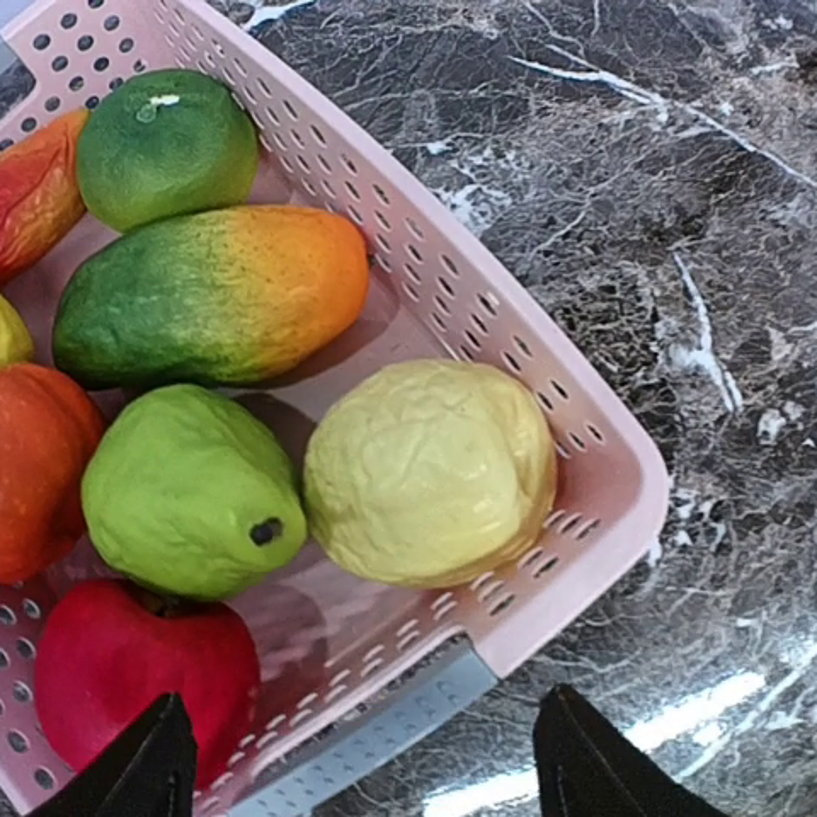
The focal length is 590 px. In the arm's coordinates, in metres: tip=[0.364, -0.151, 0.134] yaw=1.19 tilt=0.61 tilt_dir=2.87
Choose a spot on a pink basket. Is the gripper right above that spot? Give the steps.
Pink basket: pixel (339, 637)
Going straight down, the gripper lands at: (390, 619)
Offset right in the image ≈ -0.019 m
Offset up in the image ≈ -0.009 m
Image right, in the arm's axes = (cos(yaw), sin(yaw)) = (cos(1.19), sin(1.19)) = (0.372, 0.928)
Image up, in the arm's axes = (-sin(yaw), cos(yaw)) = (-0.928, 0.372)
Move = offset right × image right + offset up × image up = -0.019 × (0.372, 0.928) + (-0.009) × (-0.928, 0.372) = (0.001, -0.021) m
Goal = tip + move = (0.364, -0.151) + (0.001, -0.021) = (0.365, -0.172) m
Distance to move = √(0.001² + (-0.021)²) = 0.021 m
Lined up (within 0.02 m)? 0.021 ≥ 0.02, so no
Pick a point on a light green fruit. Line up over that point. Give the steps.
Light green fruit: pixel (191, 502)
Going straight down, the gripper lands at: (390, 619)
Offset right in the image ≈ -0.045 m
Offset up in the image ≈ 0.040 m
Image right, in the arm's axes = (cos(yaw), sin(yaw)) = (cos(1.19), sin(1.19)) = (0.372, 0.928)
Image up, in the arm's axes = (-sin(yaw), cos(yaw)) = (-0.928, 0.372)
Move = offset right × image right + offset up × image up = -0.045 × (0.372, 0.928) + 0.040 × (-0.928, 0.372) = (-0.054, -0.027) m
Goal = tip + move = (0.364, -0.151) + (-0.054, -0.027) = (0.310, -0.178) m
Distance to move = √((-0.054)² + (-0.027)²) = 0.060 m
Lined up to begin with (within 0.02 m)? 0.060 ≥ 0.02, so no
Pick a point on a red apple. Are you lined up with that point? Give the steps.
Red apple: pixel (116, 651)
Going straight down, the gripper lands at: (390, 619)
Offset right in the image ≈ -0.073 m
Offset up in the image ≈ -0.002 m
Image right, in the arm's axes = (cos(yaw), sin(yaw)) = (cos(1.19), sin(1.19)) = (0.372, 0.928)
Image up, in the arm's axes = (-sin(yaw), cos(yaw)) = (-0.928, 0.372)
Move = offset right × image right + offset up × image up = -0.073 × (0.372, 0.928) + (-0.002) × (-0.928, 0.372) = (-0.025, -0.068) m
Goal = tip + move = (0.364, -0.151) + (-0.025, -0.068) = (0.339, -0.219) m
Distance to move = √((-0.025)² + (-0.068)²) = 0.072 m
Lined up (within 0.02 m)? 0.072 ≥ 0.02, so no
